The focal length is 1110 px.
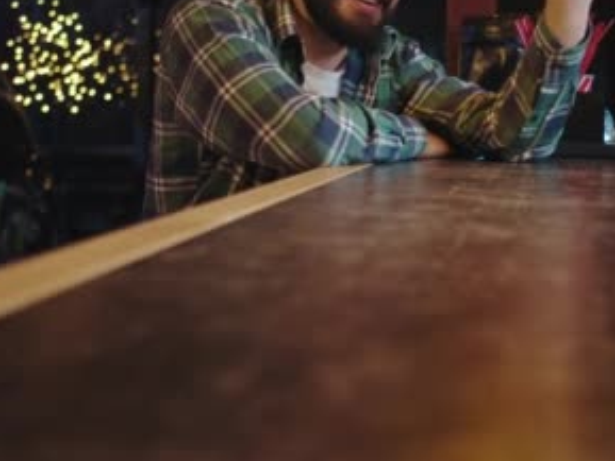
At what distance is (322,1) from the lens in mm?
2535

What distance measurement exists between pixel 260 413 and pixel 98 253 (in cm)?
43

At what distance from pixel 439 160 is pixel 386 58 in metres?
0.44

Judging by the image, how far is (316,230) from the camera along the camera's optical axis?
99 cm

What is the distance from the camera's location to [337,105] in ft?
7.32

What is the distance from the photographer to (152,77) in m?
9.15

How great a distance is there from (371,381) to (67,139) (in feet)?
35.5

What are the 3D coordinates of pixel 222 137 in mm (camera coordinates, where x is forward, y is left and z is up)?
(2258, 171, 190)

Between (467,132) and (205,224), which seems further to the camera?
(467,132)

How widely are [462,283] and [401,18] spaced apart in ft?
32.8

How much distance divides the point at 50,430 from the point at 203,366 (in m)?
0.10

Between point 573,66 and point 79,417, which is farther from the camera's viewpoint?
point 573,66

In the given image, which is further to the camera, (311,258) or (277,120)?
(277,120)

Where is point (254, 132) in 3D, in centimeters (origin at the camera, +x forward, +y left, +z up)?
(218, 10, 19)

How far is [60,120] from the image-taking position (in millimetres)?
10914

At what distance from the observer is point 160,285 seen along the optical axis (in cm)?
68

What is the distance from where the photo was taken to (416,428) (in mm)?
385

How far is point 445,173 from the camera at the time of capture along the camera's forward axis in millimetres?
1935

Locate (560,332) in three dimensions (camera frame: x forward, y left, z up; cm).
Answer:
(54, -13, -5)

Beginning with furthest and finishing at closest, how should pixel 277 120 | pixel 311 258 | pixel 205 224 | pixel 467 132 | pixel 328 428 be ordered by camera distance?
1. pixel 467 132
2. pixel 277 120
3. pixel 205 224
4. pixel 311 258
5. pixel 328 428

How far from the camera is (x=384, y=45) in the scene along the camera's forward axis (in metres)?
2.77

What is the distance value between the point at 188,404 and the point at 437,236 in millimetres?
566

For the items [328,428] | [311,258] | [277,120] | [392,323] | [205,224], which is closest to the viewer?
[328,428]
